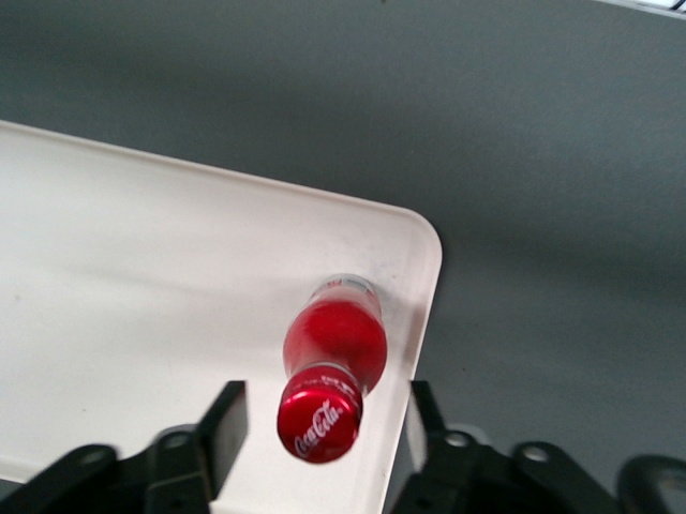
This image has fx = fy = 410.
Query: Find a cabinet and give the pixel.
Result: No cabinet visible
